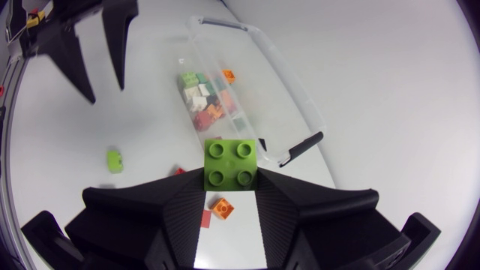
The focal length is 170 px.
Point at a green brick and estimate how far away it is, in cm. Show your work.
Location: (230, 154)
Endpoints: (204, 165), (256, 165)
Apparent span = 256 - 204 = 52 px
Real span ≈ 3.0 cm
Distance = focal length * real span / apparent span = 170 * 3.0 / 52 = 9.8 cm
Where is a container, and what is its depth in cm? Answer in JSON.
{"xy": [260, 108], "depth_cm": 39.3}
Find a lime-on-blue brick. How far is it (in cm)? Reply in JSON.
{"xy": [189, 78], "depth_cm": 31.9}
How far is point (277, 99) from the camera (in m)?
0.35
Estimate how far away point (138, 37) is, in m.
0.40
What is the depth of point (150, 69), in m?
0.37
